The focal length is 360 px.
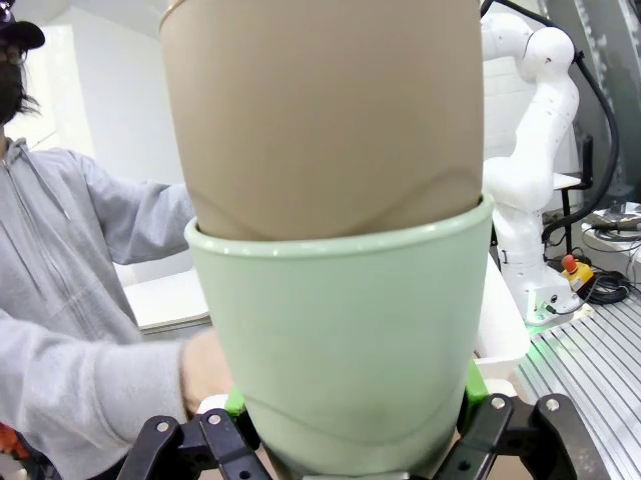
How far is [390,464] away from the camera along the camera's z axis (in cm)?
8.3

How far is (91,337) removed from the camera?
513 mm

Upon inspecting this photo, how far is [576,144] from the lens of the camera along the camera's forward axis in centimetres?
305.2

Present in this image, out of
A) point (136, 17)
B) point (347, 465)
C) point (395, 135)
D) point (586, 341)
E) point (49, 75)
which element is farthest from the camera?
point (136, 17)

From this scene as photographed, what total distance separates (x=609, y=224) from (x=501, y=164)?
55.1cm

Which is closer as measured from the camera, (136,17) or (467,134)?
(467,134)

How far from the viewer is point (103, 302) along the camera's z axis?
54.4 cm

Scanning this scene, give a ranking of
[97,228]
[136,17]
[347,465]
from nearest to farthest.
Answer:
[347,465]
[97,228]
[136,17]

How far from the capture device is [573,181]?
180.7 centimetres

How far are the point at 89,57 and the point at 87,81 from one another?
179 mm

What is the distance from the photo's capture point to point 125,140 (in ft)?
6.628

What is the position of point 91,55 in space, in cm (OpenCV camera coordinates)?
(-141.1, -117.5, 167.7)

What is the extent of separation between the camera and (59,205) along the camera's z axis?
1.629 feet

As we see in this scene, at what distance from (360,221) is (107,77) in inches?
98.39

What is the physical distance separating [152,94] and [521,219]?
103.98 inches

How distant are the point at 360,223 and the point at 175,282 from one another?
5.481 feet

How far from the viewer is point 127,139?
2047mm

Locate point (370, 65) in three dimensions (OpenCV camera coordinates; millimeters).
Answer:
(7, -28, 52)

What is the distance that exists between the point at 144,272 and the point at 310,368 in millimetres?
1667

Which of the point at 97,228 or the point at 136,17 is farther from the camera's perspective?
the point at 136,17

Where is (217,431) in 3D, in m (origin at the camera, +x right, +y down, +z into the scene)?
(-0.029, 0.051, 0.088)

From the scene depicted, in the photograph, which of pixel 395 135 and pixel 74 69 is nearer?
pixel 395 135

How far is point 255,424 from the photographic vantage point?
0.297ft
